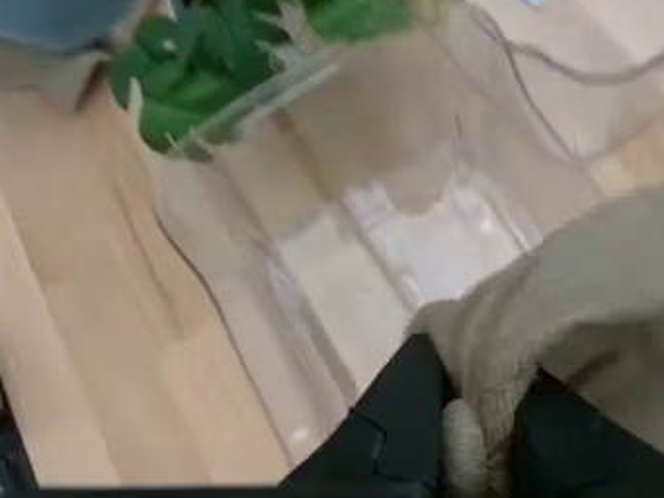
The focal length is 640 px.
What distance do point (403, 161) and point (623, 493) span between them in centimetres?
32.7

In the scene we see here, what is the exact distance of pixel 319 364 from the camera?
1.140 feet

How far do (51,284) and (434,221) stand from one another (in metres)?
0.241

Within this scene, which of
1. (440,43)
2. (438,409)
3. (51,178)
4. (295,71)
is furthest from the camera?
(51,178)

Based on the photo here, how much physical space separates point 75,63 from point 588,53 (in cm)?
33.4

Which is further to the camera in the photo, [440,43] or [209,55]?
[440,43]

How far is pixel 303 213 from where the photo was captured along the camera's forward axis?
1.240 feet

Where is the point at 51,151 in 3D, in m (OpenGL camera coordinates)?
(-0.186, 0.065, -0.438)

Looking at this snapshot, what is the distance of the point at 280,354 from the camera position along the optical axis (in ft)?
1.166

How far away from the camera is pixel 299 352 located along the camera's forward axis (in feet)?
1.156

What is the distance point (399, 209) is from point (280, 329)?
3.79 inches

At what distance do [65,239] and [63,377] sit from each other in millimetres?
88

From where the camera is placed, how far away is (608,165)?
1.117ft

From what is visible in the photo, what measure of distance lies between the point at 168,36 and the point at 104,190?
142 mm

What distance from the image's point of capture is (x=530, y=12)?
380 millimetres

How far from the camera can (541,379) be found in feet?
0.266

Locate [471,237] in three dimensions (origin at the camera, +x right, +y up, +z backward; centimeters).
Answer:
(7.9, 0.7, -34.8)

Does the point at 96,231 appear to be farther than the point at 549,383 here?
Yes

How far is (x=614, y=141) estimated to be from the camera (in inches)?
13.51

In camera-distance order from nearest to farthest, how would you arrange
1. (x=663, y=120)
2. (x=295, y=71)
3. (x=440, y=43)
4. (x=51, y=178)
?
1. (x=295, y=71)
2. (x=663, y=120)
3. (x=440, y=43)
4. (x=51, y=178)

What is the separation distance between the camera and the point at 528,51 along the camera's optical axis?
0.372 m

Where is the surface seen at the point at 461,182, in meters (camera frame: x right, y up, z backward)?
(0.076, 0.038, -0.359)
